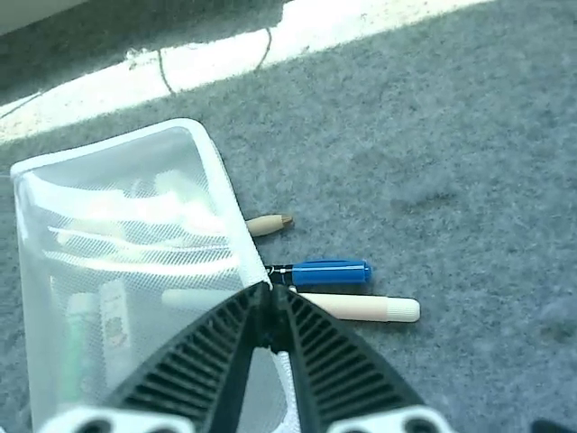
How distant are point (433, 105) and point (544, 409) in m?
0.171

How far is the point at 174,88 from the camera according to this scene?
321 millimetres

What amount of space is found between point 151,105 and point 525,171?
0.867 feet

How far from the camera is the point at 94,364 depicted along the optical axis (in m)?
0.219

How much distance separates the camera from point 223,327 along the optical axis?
4.13 inches

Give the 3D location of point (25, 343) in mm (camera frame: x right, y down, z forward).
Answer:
(-167, 78, 249)

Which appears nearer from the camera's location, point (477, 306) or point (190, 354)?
point (190, 354)

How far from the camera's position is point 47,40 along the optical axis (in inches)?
15.94

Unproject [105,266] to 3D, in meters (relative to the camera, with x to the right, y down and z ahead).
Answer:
(-0.119, 0.031, 0.250)

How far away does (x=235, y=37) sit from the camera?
1.081 ft

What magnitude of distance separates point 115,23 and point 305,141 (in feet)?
0.826

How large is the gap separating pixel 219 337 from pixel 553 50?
261 mm

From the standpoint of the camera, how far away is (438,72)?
0.260 metres

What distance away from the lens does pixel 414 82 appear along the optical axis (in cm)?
26.2

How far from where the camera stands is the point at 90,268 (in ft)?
0.824

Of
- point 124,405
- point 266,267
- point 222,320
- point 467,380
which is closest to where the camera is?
point 124,405

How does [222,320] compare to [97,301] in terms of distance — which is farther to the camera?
[97,301]

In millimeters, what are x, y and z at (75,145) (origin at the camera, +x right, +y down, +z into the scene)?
(-176, -56, 322)

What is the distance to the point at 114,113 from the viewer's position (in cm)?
32.7

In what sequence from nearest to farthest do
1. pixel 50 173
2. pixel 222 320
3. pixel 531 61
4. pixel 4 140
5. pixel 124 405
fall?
1. pixel 124 405
2. pixel 222 320
3. pixel 531 61
4. pixel 50 173
5. pixel 4 140

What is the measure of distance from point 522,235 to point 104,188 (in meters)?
0.254

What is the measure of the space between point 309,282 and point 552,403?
4.61 inches

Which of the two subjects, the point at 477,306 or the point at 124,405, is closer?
the point at 124,405
